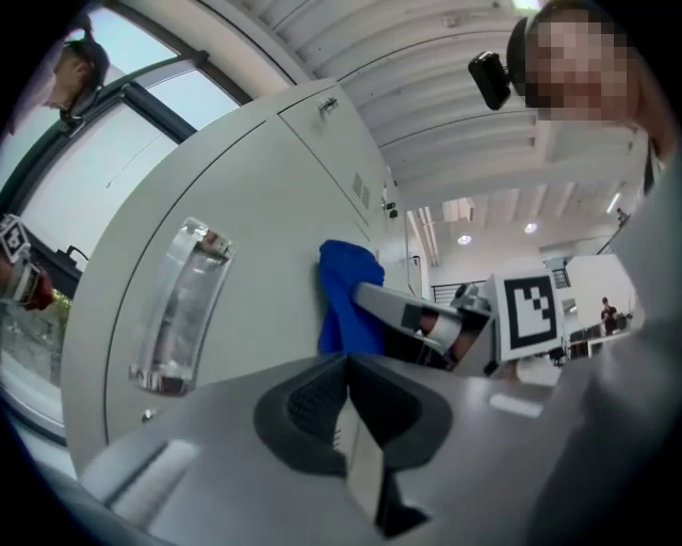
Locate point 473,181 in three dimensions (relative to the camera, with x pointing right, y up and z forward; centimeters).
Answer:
(141.5, 99.3, 131.9)

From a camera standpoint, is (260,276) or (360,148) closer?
(260,276)

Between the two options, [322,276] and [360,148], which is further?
[360,148]

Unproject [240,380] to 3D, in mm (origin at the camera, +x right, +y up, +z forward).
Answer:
(-50, -52, 61)

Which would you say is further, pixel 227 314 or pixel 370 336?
pixel 370 336

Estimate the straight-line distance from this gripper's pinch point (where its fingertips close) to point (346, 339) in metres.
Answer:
0.045

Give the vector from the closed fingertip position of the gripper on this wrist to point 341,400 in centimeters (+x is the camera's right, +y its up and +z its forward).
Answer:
(-0.9, -3.6, -1.5)

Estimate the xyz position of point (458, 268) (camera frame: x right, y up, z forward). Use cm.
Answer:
(414.4, 18.2, 504.5)

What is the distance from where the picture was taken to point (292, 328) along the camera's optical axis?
0.476 feet

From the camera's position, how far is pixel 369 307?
150 millimetres

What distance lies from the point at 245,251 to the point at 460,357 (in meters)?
0.191

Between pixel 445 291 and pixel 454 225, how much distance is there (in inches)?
96.81

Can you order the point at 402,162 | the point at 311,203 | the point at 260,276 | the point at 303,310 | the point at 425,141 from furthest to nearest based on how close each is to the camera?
1. the point at 402,162
2. the point at 425,141
3. the point at 311,203
4. the point at 303,310
5. the point at 260,276

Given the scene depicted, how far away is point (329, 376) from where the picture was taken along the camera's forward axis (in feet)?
0.277

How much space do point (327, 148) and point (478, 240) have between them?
5.929m

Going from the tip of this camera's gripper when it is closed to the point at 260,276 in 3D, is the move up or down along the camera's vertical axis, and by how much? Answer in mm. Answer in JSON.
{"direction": "up", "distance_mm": 50}

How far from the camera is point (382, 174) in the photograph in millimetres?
492

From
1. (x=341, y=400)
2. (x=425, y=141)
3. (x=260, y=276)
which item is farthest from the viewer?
(x=425, y=141)

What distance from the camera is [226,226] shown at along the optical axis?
0.343ft

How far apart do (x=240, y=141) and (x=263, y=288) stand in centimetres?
14.2

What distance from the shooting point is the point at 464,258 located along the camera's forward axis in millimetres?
4891

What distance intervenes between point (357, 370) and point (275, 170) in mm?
197

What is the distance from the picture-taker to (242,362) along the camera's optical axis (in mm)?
101

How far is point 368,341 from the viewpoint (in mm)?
158

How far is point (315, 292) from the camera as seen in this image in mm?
178

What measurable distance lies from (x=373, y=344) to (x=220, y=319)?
0.464 ft

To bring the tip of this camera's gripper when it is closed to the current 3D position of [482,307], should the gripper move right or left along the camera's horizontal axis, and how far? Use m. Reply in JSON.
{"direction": "right", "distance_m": 0.110}
